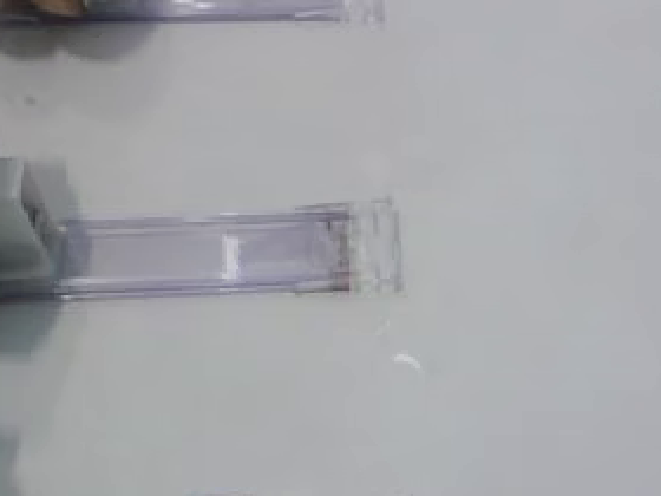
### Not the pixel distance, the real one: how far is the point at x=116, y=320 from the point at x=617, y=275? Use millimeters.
176

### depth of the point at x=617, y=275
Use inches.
16

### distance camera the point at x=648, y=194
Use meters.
0.43

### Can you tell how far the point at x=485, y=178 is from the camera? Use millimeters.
442

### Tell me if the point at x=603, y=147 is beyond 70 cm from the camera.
no

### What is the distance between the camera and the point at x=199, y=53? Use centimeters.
49

